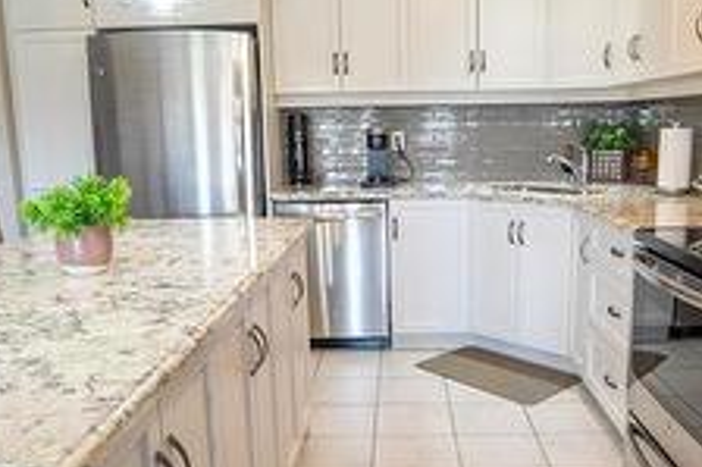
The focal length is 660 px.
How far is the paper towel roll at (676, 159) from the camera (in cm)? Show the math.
Endpoints: (676, 125), (673, 193)
Physical span ≈ 31.5 cm
Span in the image = √((676 − 673)² + (193 − 125)²) = 68 px
Distance from the camera = focal length × physical span / span in the image = 660 × 31.5 / 68 = 305.7 cm
